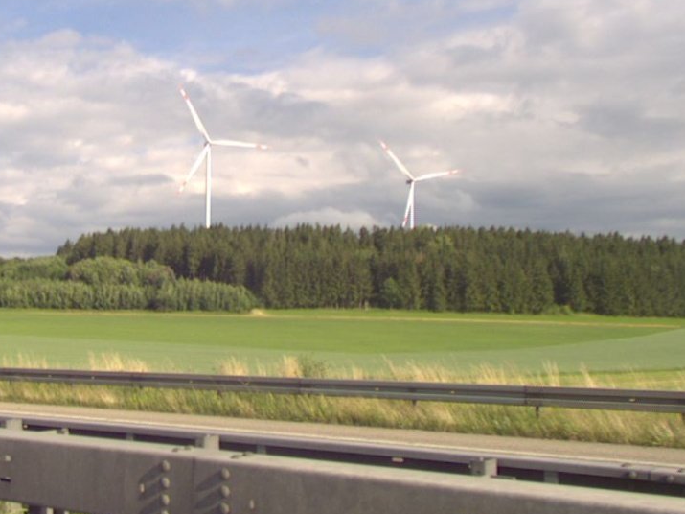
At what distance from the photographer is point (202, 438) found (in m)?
14.1

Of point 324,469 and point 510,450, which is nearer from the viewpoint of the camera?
point 324,469

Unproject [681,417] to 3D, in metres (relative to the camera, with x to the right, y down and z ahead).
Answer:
(4.66, 2.26, 15.23)

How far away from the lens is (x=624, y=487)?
411 inches

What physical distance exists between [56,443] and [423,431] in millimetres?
6199

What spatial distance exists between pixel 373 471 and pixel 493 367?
6.34 meters

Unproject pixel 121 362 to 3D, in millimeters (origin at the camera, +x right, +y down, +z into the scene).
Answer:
(-4860, 2279, 20772)

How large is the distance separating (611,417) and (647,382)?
111cm

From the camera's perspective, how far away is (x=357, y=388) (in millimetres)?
17378

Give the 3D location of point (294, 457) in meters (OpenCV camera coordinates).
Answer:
(-0.60, 2.43, 12.08)

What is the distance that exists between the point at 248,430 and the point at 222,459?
3582 millimetres

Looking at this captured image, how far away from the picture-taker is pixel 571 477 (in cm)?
1111

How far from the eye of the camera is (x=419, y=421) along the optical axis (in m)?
16.5

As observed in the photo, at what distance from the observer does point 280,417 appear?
694 inches

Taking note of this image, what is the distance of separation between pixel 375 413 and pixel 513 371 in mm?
2329

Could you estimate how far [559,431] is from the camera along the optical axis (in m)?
15.5

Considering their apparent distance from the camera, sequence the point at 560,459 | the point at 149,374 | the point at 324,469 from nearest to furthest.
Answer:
1. the point at 324,469
2. the point at 560,459
3. the point at 149,374

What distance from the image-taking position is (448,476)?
10.9 m

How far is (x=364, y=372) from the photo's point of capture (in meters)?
19.1

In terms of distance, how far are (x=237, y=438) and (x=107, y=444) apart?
1937mm

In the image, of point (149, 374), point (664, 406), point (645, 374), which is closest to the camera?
point (664, 406)

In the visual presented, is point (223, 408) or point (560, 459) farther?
point (223, 408)

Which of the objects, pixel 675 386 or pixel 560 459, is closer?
pixel 560 459
